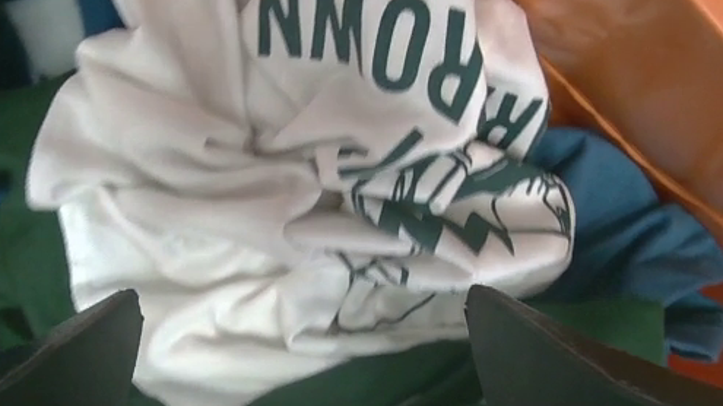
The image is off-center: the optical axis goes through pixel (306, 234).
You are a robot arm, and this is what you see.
**Question:** Assuming the axes x right, y down, z forward, what is the location of the white tee in cm relative to the camera?
**Answer:** [-0.8, -2.5, 18.6]

